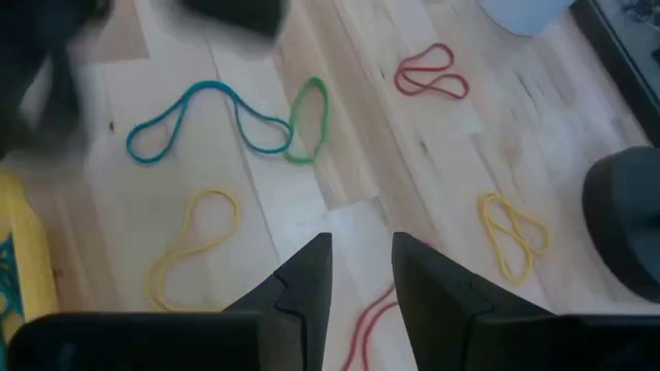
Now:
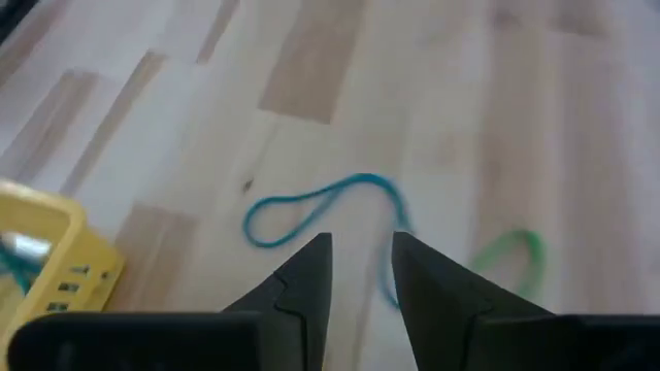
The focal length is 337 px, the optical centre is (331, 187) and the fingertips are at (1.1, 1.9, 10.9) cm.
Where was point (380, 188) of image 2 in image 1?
[214, 88]
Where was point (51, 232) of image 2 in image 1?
out of view
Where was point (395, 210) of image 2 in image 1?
[232, 100]
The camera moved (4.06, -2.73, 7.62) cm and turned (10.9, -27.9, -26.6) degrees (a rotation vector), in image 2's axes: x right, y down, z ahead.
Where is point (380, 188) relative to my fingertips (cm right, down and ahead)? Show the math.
In image 1: (214, 88)
Lens distortion: small
Without the rotation = (214, 88) rotated by (-10.9, 27.9, 26.6) degrees = (418, 153)
Shift in x = 418 - 380 = 38 px
Pixels from centre = 418 - 331 = 87 px
Depth = (focal length * move right - pixels from centre * move ahead) / shift = (337 * 4.06 - 87 * 7.62) / 38 = (1368.22 - 662.94) / 38 = 705.28 / 38 = 18.6 cm
Right of the camera = (x - centre x) * depth / focal length = (380 - 331) * 18.6 / 337 = 2.7 cm
Down from the camera = (y - centre y) * depth / focal length = (188 - 187) * 18.6 / 337 = 0.1 cm
Offset = (right, down, depth) - fingertips = (2.7, 0.1, 18.6) - (1.1, 1.9, 10.9) = (1.6, -1.8, 7.7) cm
Between the fingers? no
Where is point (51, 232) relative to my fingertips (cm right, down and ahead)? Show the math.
In image 1: out of view, so can't triangulate
Depth ≈ 13.9 cm
Right of the camera ≈ -11.7 cm
Down from the camera ≈ 1.9 cm
Offset = (right, down, depth) - fingertips = (-11.7, 1.9, 13.9) - (1.1, 1.9, 10.9) = (-12.8, 0.0, 3.0) cm
Between the fingers? no
